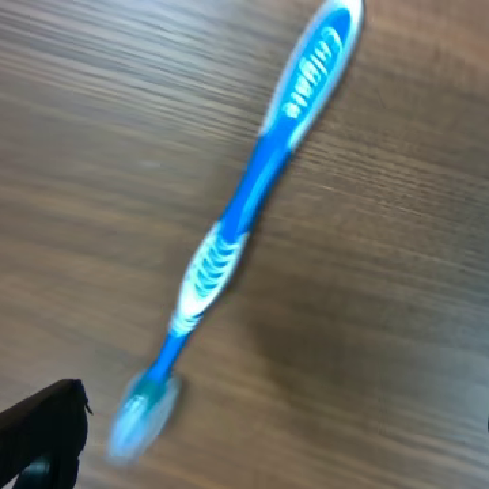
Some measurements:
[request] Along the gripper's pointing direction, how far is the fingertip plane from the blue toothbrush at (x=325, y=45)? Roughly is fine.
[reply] around 0.06 meters
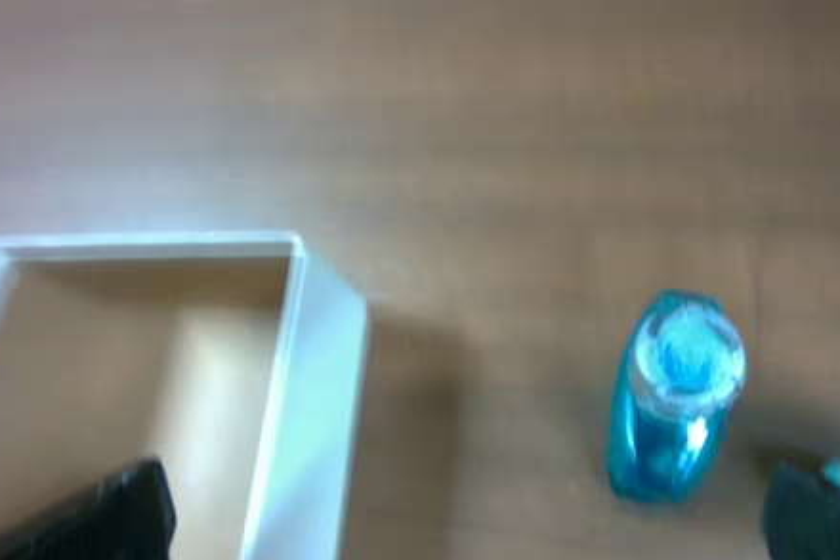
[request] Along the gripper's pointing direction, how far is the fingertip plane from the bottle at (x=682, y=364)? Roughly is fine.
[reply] around 0.08 meters
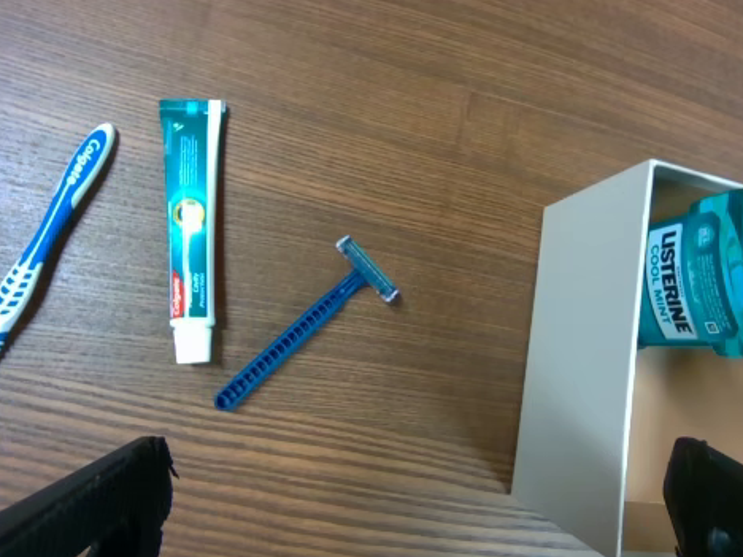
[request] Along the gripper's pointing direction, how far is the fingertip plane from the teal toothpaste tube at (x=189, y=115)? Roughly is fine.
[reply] around 0.22 meters
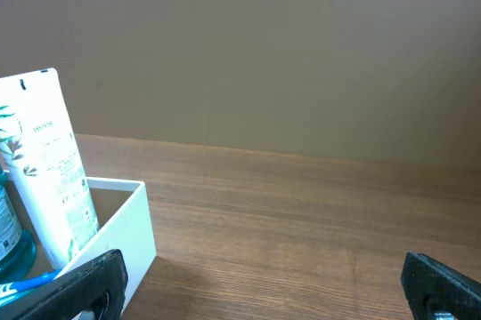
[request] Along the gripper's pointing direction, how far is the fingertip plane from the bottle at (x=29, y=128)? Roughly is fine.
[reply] around 0.14 meters
